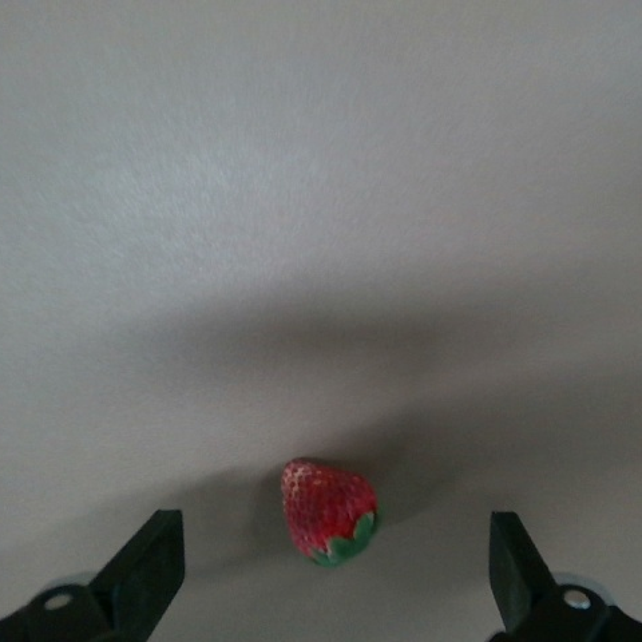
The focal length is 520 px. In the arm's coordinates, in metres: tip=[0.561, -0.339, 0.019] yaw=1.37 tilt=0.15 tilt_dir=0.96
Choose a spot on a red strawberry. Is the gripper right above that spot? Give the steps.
Red strawberry: at (329, 502)
Spot straight below the gripper: (338, 522)
Gap right in the image ≈ -0.002 m
Gap up in the image ≈ 0.007 m
Image right, in the arm's axes = (cos(yaw), sin(yaw)) = (cos(1.37), sin(1.37)) = (0.199, 0.980)
Image up, in the arm's axes = (-sin(yaw), cos(yaw)) = (-0.980, 0.199)
Move = gap right × image right + gap up × image up = -0.002 × (0.199, 0.980) + 0.007 × (-0.980, 0.199) = (-0.007, -0.001) m
Goal = tip + move = (0.561, -0.339) + (-0.007, -0.001) = (0.554, -0.340) m
Distance to move = √((-0.007)² + (-0.001)²) = 0.007 m
Lined up (within 0.02 m)? 0.007 < 0.02, so yes
